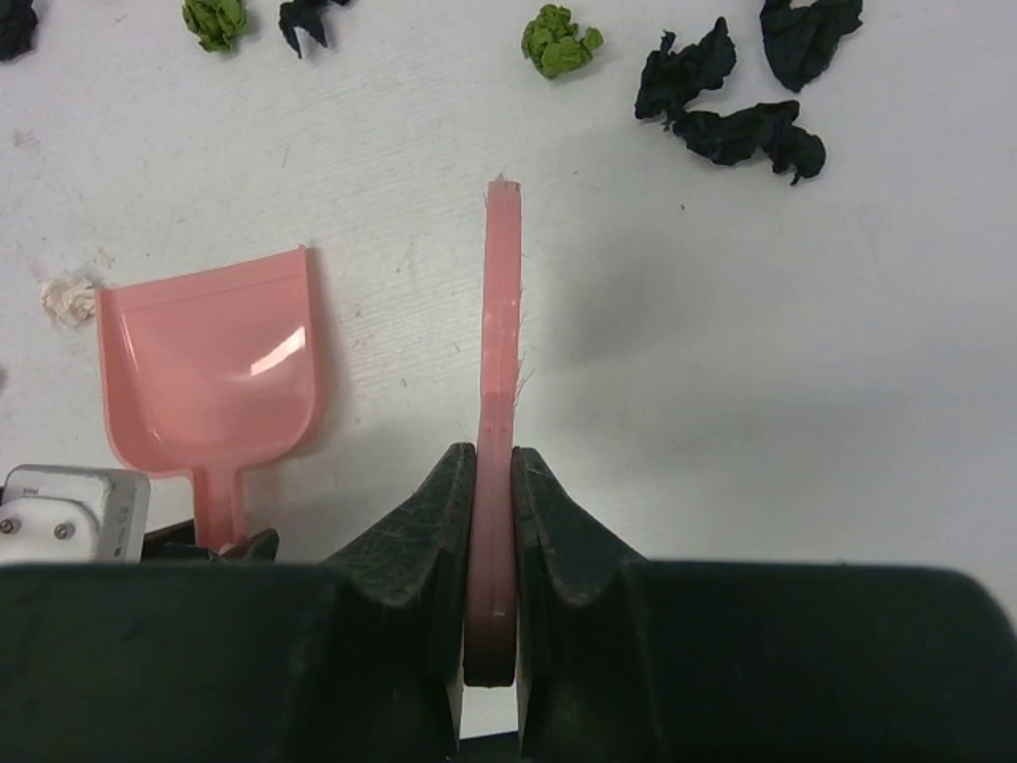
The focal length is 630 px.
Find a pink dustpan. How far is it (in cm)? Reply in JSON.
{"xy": [207, 353], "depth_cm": 39.6}
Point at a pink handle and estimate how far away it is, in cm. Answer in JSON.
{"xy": [220, 517], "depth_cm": 36.4}
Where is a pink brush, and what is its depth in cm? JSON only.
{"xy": [488, 660], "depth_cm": 10.7}
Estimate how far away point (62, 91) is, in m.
0.403
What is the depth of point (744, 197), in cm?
34.8
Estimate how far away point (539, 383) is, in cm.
36.8
